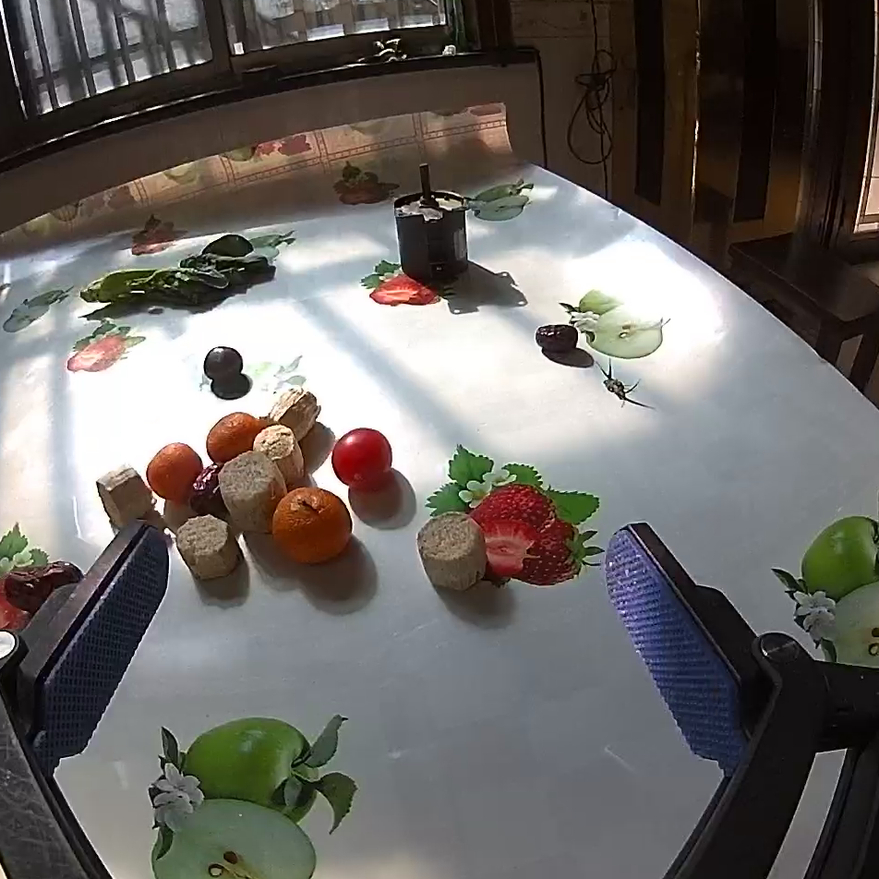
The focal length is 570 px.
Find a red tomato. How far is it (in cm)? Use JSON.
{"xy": [363, 458], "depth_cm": 26.5}
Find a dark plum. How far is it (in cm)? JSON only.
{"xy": [222, 363], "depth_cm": 36.2}
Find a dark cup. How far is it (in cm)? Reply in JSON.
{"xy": [432, 236], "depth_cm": 43.4}
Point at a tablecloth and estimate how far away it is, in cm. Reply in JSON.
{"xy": [580, 698], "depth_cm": 17.1}
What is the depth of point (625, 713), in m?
0.162
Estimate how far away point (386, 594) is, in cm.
22.4
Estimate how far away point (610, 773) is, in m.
0.144
